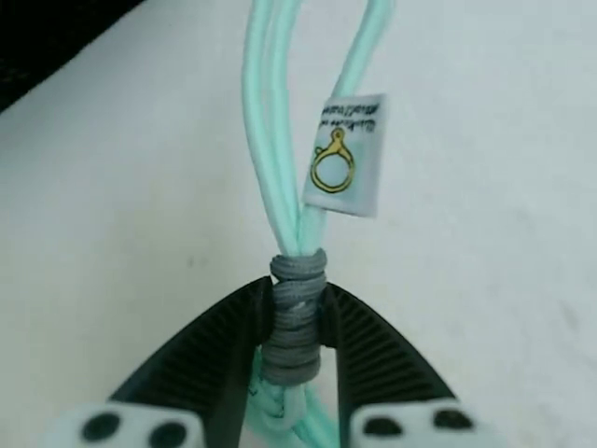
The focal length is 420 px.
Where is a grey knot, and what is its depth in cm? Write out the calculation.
Location: (291, 350)
Endpoints: (289, 386), (298, 256)
Apparent size = √((298 − 289)² + (386 − 256)²) = 130 px
True size ≈ 4.0 cm
Distance from the camera = focal length × true size / apparent size = 420 × 4.0 / 130 = 12.9 cm
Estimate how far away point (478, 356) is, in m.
0.22
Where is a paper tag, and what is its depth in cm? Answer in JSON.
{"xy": [342, 177], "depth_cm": 12.0}
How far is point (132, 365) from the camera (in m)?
0.27
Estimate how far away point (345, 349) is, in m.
0.10
